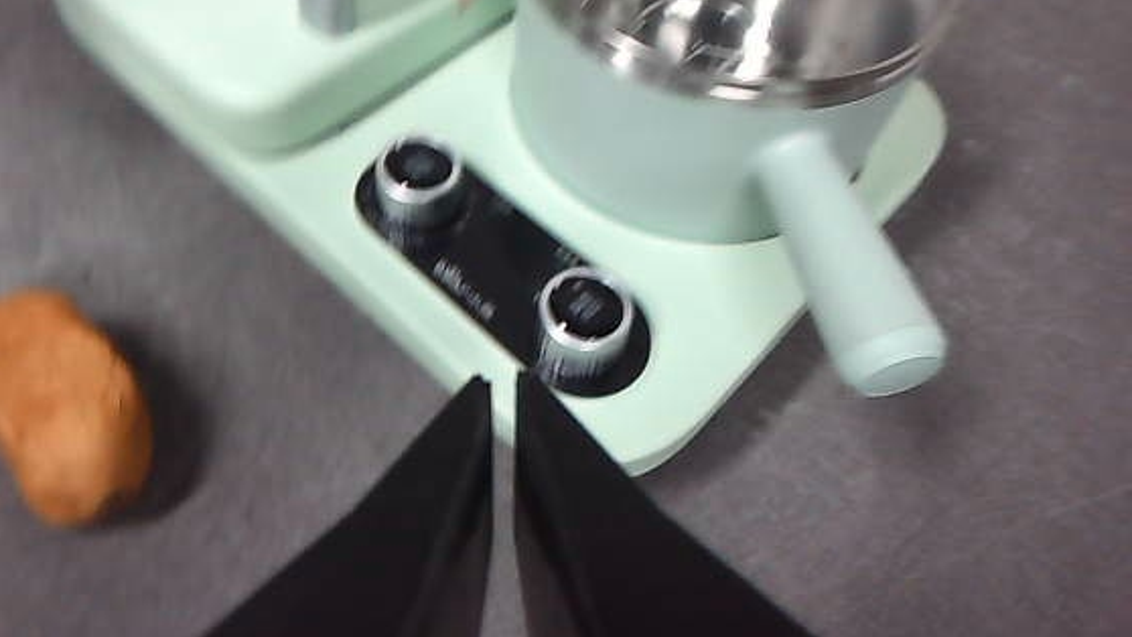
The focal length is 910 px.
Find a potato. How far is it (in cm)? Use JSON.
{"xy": [53, 404], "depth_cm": 31.5}
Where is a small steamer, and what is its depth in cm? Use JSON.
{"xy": [704, 90], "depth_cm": 29.6}
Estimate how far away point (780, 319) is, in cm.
34.1
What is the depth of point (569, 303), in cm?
31.9
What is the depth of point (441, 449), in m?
0.10
